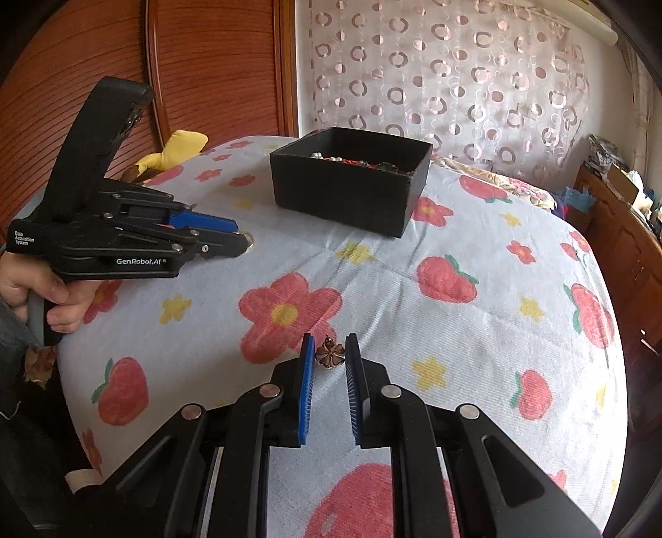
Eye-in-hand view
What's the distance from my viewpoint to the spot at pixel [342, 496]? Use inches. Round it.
3
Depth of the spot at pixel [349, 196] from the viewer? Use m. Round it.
0.20
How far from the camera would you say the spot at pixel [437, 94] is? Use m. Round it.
1.41
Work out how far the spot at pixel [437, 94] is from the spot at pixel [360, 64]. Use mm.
649
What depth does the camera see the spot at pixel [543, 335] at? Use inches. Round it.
5
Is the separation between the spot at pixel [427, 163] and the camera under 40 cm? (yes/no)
Yes
